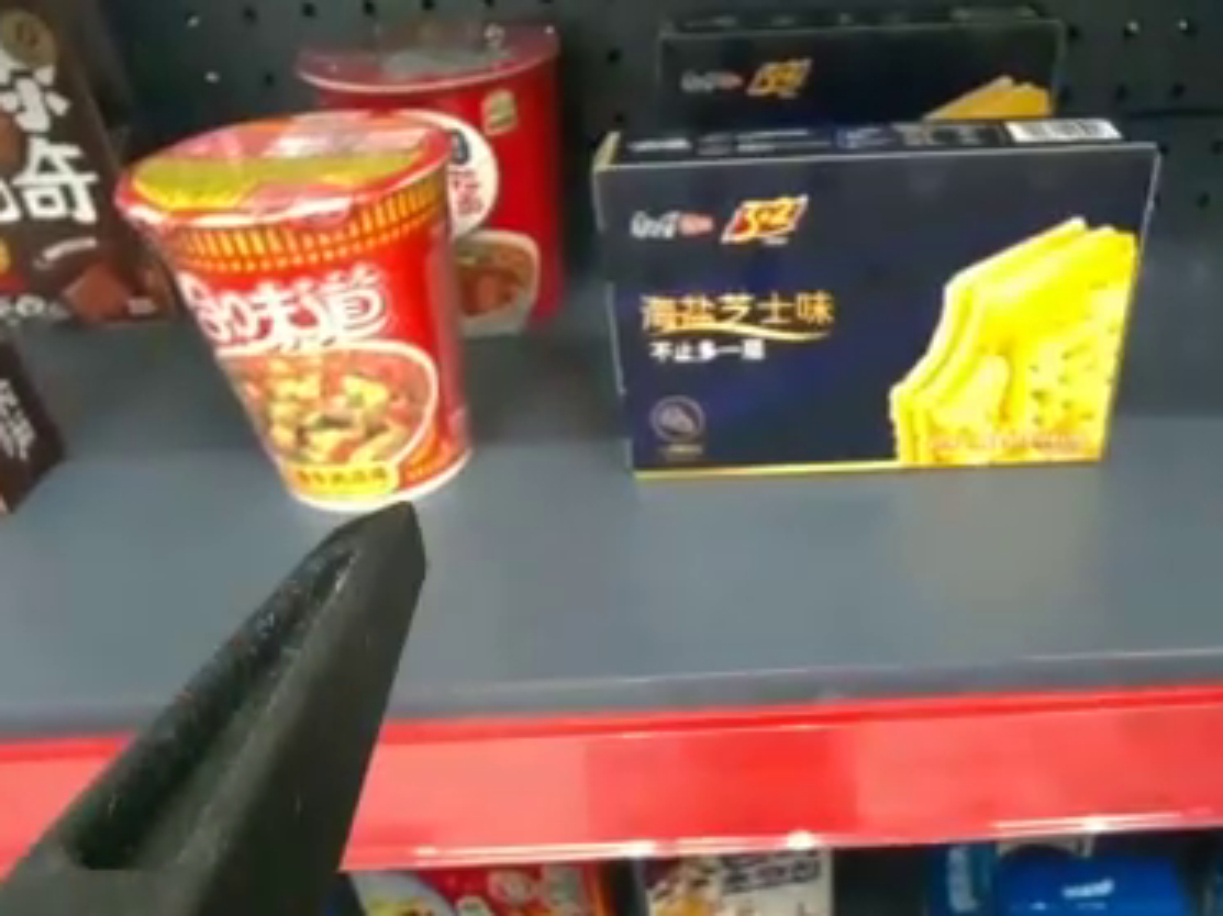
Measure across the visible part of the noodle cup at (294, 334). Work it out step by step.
Physical span ≈ 11.8 cm
Edge pixels: (280, 118), (306, 503)
Span in pixels = √((306 - 280)² + (503 - 118)²) = 386 px
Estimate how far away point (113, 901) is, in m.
0.074
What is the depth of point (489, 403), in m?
0.404
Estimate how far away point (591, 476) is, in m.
0.366
